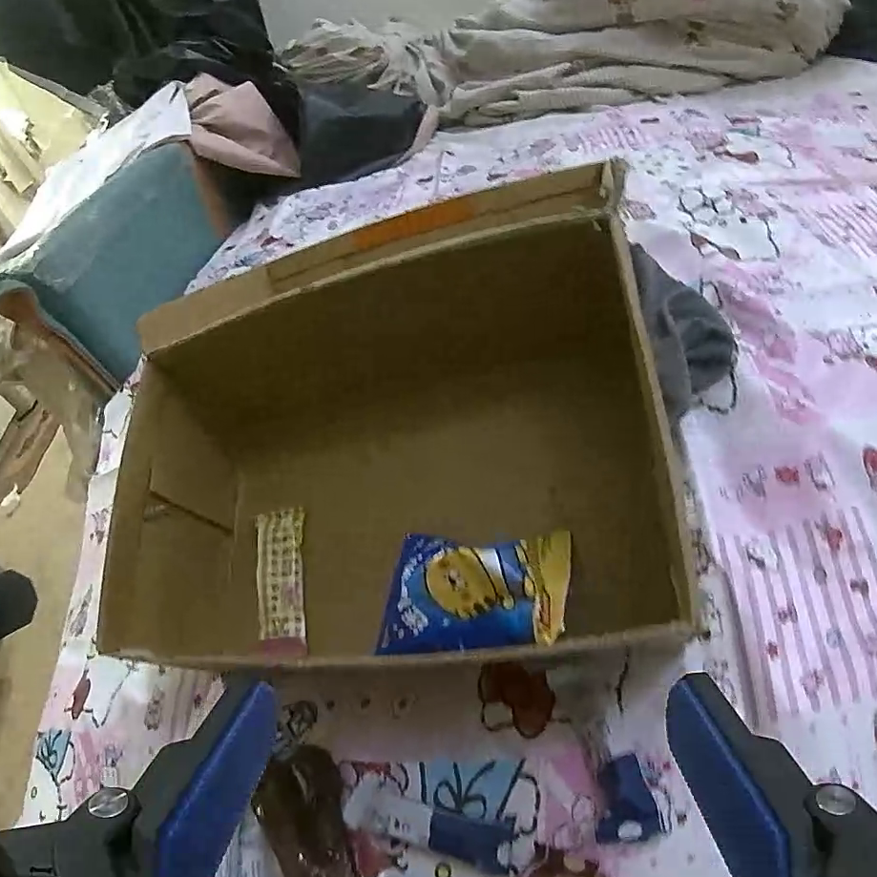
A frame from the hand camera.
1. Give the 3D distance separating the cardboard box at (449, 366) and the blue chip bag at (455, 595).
Close to 6 in.
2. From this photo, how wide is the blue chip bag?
roughly 2 in
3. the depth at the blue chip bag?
About 11 in from the camera.
